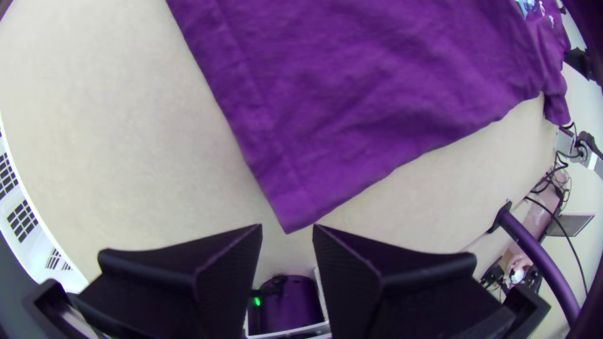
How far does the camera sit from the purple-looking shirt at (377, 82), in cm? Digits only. 10.8
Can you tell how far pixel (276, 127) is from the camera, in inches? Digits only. 4.5
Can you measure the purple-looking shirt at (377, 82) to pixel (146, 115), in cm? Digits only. 13.5
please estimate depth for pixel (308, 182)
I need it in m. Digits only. 0.130
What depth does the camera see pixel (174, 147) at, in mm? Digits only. 116
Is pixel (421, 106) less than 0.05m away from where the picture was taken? no
